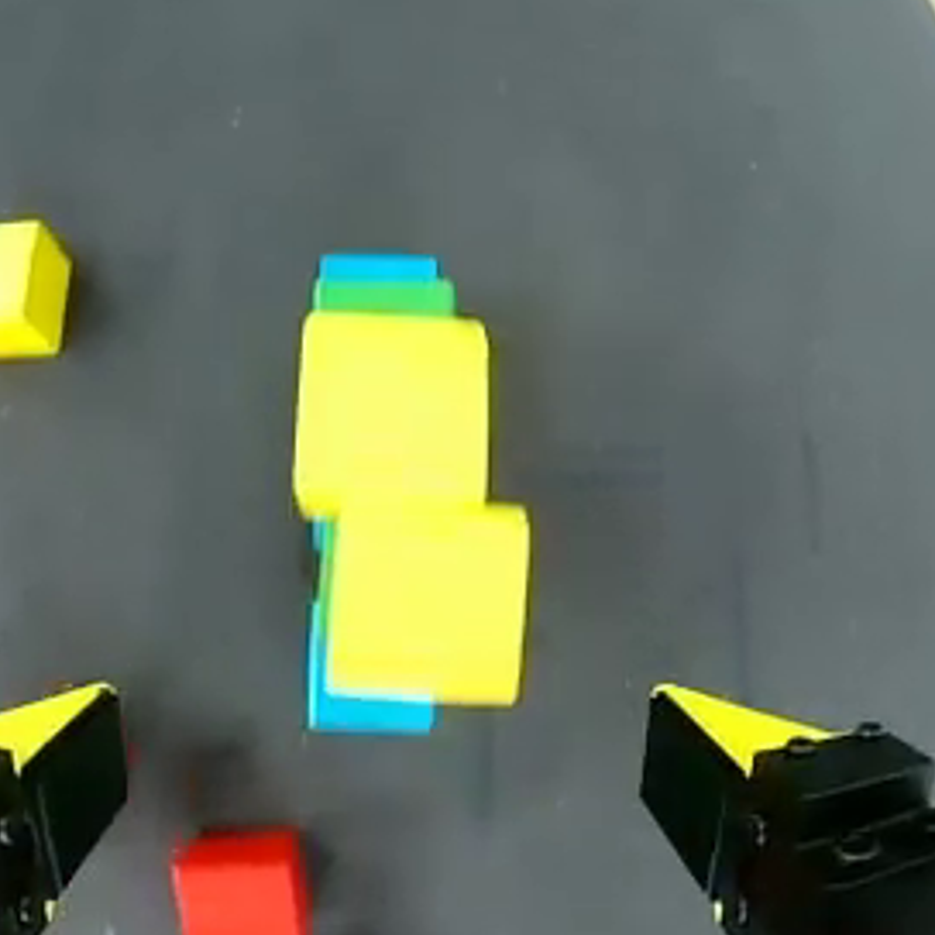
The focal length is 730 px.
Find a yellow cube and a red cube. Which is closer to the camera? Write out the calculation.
Yellow cube: at (424, 579), depth ≈ 10.9 cm
Red cube: at (238, 881), depth ≈ 14.6 cm
Depths: 10.9 < 14.6
Closer: yellow cube
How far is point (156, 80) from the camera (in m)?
0.222
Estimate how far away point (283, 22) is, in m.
0.232
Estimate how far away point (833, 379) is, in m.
0.221
